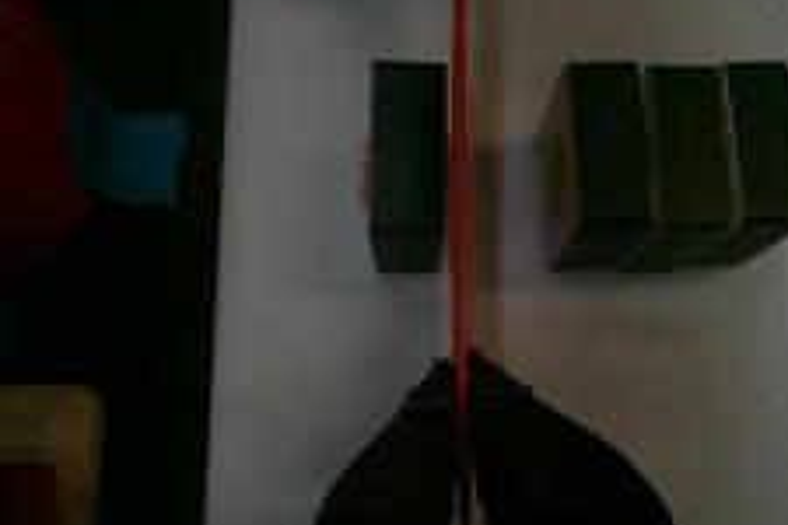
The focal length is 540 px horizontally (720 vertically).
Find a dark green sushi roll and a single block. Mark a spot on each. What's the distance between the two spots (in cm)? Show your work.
Dark green sushi roll: at (677, 162), depth ≈ 12.3 cm
Single block: at (408, 169), depth ≈ 12.4 cm
Offset across the image ≈ 6.2 cm
Depth offset = 12.4 − 12.3 = 0.1 cm
Straight-line distance = √(offset across the image² + depth offset²) = √(6.2² + 0.1²) = 6.2 cm
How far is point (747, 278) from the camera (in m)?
0.154
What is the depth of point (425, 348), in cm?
14.9
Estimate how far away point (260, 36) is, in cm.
16.3
